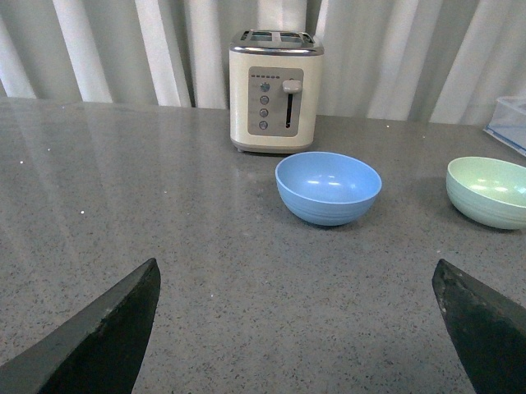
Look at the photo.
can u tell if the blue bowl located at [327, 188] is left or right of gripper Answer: right
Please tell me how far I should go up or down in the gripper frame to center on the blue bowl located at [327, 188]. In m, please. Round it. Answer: 0.15 metres down
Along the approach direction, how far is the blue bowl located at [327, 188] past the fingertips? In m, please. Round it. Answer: 0.34 metres
